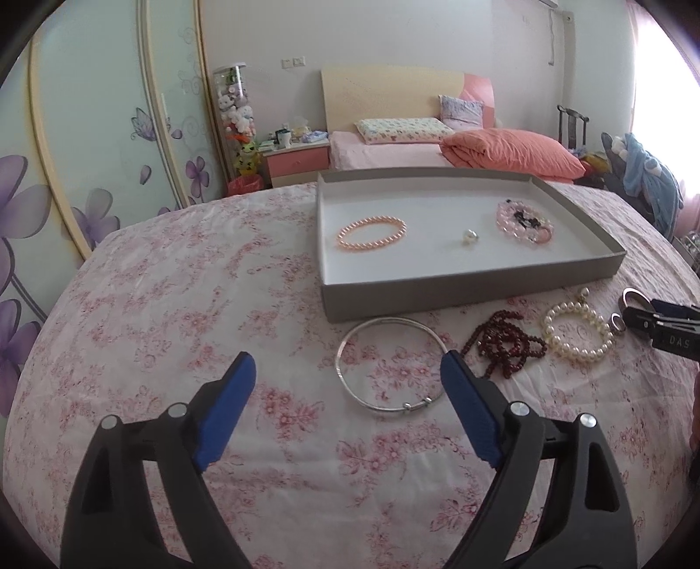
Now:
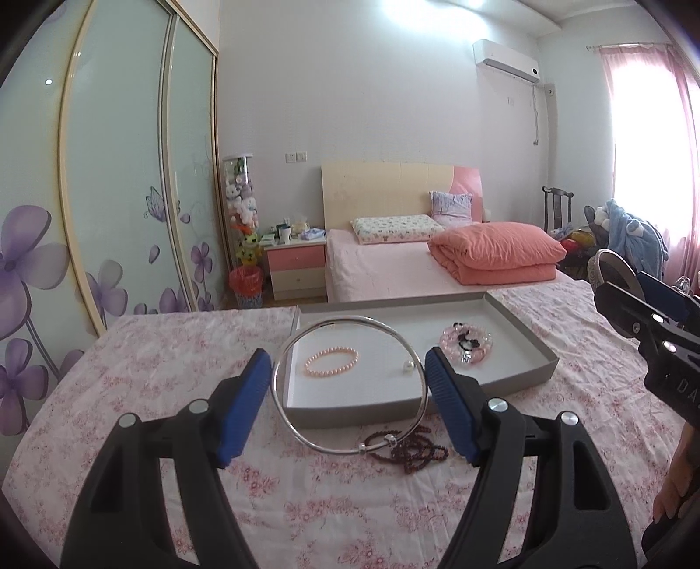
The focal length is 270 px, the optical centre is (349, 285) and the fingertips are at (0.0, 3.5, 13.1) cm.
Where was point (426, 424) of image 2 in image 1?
[511, 309]
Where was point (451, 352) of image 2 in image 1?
[515, 229]
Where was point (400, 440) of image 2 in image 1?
[487, 329]
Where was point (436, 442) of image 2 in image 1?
[528, 332]
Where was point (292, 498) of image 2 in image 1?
[348, 435]
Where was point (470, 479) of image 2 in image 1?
[572, 383]
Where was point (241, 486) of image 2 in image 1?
[264, 424]
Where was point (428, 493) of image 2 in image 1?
[533, 403]
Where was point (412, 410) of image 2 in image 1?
[488, 284]
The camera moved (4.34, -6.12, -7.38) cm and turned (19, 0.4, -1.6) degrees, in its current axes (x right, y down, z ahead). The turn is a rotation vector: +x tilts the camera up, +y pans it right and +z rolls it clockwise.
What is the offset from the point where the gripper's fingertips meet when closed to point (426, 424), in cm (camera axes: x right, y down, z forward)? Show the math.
Same point in image 1: (511, 309)
Lens distortion: too large to triangulate
Depth by eye: about 23.9 cm
Right of the camera: about 7.9 cm
Down from the camera: about 14.1 cm
From the fingertips = (right, down, depth) - fingertips = (7.9, 14.1, 23.9) - (0.0, 3.5, 13.1) = (7.9, 10.6, 10.8) cm
Between the fingers? no
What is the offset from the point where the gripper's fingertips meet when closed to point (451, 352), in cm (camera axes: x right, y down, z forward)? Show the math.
Same point in image 1: (515, 229)
Lens distortion: too large to triangulate
Depth by eye: about 32.9 cm
Right of the camera: about 13.5 cm
Down from the camera: about 8.9 cm
From the fingertips = (right, down, depth) - fingertips = (13.5, 8.9, 32.9) - (0.0, 3.5, 13.1) = (13.5, 5.4, 19.8) cm
Between the fingers? no
